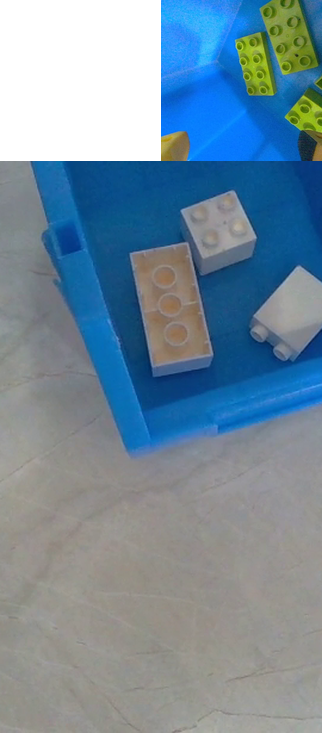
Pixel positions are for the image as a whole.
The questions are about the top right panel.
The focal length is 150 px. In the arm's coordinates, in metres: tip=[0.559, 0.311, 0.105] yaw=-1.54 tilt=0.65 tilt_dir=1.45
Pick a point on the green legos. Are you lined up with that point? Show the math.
Green legos: pixel (256, 64)
Going straight down, the gripper lands at: (288, 95)
Offset right in the picture ~ -0.033 m
Offset up in the picture ~ 0.030 m
Picture right, in the arm's axes = (cos(yaw), sin(yaw)) = (cos(-1.54), sin(-1.54)) = (0.031, -1.000)
Picture up, in the arm's axes = (-sin(yaw), cos(yaw)) = (1.000, 0.031)
Move = offset right * picture right + offset up * picture up = -0.033 * (0.031, -1.000) + 0.030 * (1.000, 0.031) = (0.029, 0.034) m
Goal = tip + move = (0.559, 0.311) + (0.029, 0.034) = (0.588, 0.345) m
Length of the move = sqrt(0.029**2 + 0.034**2) = 0.045 m
Lined up (within 0.02 m)? 0.045 >= 0.02, so no
